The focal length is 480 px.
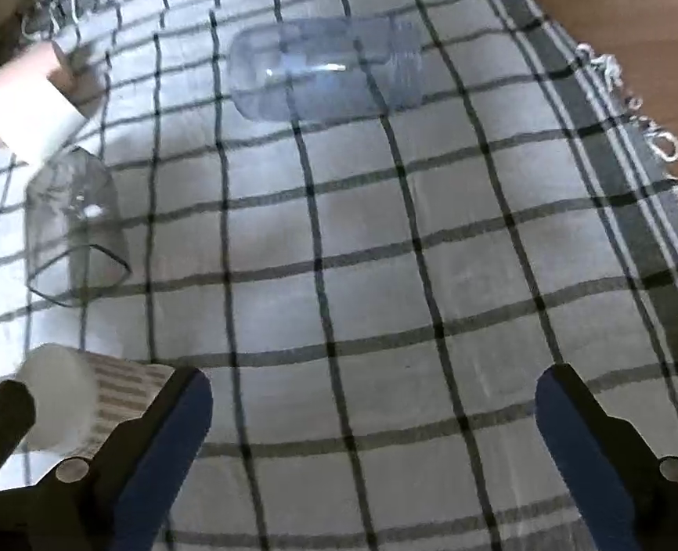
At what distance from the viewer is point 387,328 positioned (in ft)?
0.860

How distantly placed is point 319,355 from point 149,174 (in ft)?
0.634

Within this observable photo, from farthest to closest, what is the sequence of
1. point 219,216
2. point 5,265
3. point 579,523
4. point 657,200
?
1. point 5,265
2. point 219,216
3. point 657,200
4. point 579,523

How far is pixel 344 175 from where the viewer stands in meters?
0.305

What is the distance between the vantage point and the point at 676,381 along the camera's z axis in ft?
0.702

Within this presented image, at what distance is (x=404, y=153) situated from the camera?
0.303 metres

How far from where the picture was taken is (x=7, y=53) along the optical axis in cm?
46.2

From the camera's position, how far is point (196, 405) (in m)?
0.103

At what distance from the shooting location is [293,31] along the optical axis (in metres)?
0.282

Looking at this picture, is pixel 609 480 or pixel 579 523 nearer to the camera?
pixel 609 480

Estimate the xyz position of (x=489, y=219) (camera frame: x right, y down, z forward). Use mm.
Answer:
(89, -32, 273)

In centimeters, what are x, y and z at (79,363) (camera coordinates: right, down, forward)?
(-11.5, 4.0, 19.0)

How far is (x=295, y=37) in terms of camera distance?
0.922 feet

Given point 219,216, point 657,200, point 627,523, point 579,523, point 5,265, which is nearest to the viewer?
point 627,523

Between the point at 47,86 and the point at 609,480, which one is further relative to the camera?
the point at 47,86

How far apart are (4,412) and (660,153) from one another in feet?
1.228

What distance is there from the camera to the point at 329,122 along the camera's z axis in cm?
32.6

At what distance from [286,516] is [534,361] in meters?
0.154

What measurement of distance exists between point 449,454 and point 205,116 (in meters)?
0.294

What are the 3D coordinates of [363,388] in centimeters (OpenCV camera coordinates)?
(1.3, 6.0, 25.3)

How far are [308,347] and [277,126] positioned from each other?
163 millimetres

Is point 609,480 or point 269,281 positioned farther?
point 269,281

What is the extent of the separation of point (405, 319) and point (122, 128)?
286 mm
